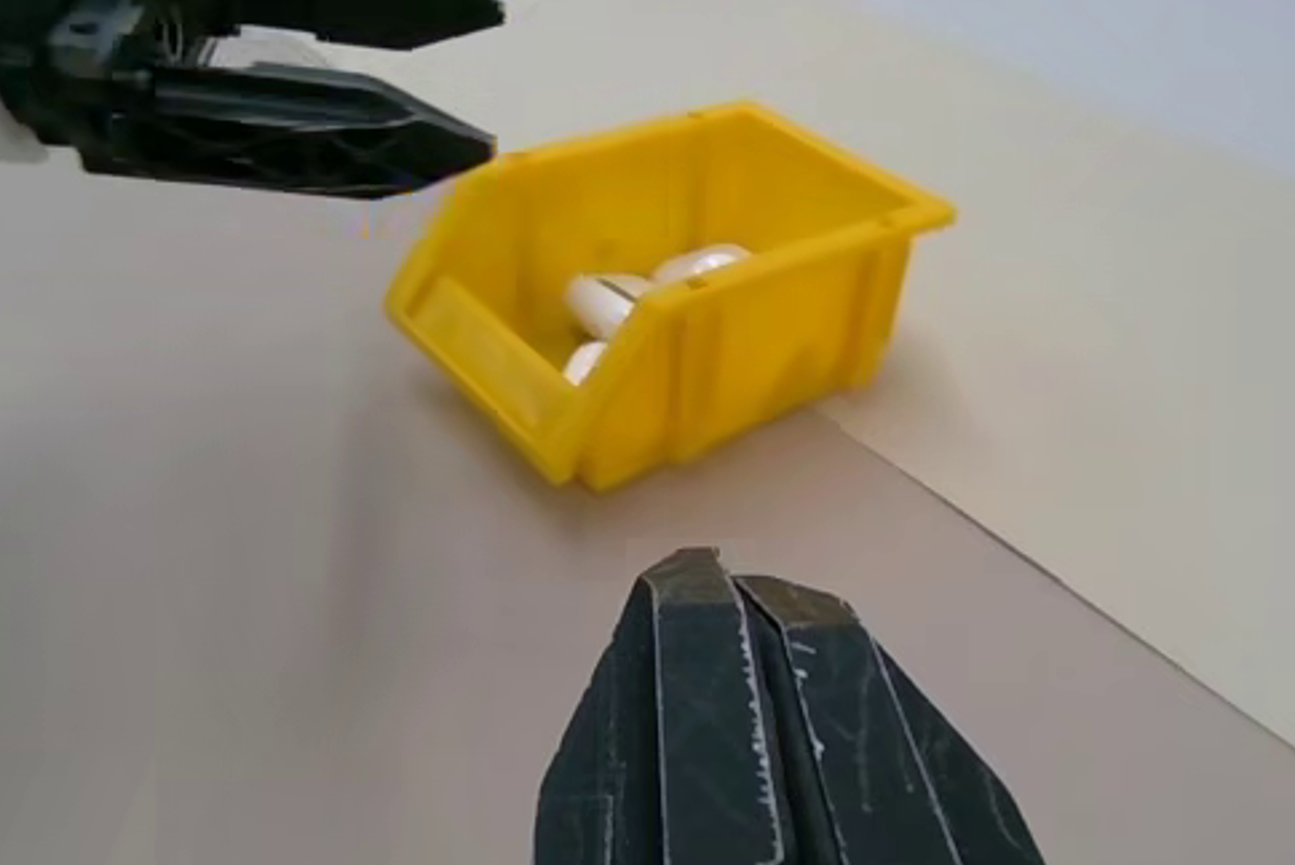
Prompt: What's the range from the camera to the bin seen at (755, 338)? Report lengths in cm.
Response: The camera is 34.6 centimetres from the bin seen at (755, 338).

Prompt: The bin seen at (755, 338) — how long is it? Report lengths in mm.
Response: Roughly 171 millimetres at its longest.

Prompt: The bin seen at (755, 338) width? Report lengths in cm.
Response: Best guess: 11.7 centimetres.

